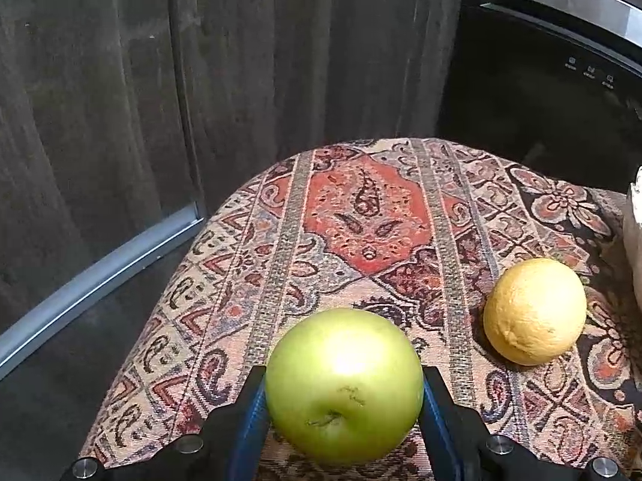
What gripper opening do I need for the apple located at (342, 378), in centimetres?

4.3 cm.

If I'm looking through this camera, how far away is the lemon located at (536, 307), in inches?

6.1 in.

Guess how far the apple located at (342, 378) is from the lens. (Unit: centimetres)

9.0 cm.

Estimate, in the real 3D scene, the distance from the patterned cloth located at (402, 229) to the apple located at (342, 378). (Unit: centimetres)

17.6 cm.

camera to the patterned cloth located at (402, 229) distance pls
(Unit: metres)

0.251 m.

